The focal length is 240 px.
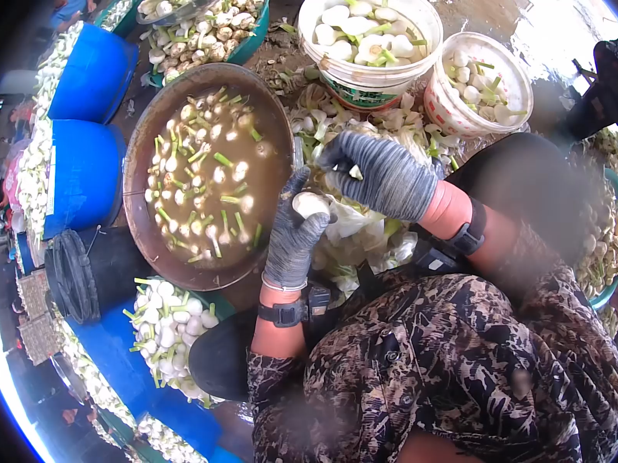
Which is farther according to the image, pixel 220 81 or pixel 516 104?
pixel 220 81

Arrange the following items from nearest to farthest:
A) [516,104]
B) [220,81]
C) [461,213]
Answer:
[461,213]
[516,104]
[220,81]

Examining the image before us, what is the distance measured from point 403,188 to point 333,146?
87 millimetres

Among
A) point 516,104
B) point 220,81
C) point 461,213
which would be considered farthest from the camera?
point 220,81

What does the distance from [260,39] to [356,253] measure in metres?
0.754

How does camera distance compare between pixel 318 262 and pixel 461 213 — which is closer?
pixel 461 213

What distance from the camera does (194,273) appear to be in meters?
0.658

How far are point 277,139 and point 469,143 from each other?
0.562m

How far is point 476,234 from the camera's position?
0.214m

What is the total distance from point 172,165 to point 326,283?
606 millimetres

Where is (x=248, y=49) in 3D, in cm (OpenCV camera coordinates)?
(-20.6, -57.6, 57.3)

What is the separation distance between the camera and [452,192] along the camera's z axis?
226 mm

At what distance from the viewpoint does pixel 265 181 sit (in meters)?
0.599

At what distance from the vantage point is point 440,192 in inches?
8.88

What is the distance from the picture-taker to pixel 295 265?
28.9 centimetres

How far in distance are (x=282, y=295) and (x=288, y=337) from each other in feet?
0.213

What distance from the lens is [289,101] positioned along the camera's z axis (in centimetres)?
65.1

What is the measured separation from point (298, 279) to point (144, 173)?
2.401 feet

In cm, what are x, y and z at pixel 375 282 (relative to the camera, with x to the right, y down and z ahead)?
(10.4, 8.0, 35.9)

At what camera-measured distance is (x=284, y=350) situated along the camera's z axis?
30.8cm

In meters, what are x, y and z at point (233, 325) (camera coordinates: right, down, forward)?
(-0.146, 0.177, 0.413)

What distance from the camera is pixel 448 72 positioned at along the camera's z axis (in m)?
0.433
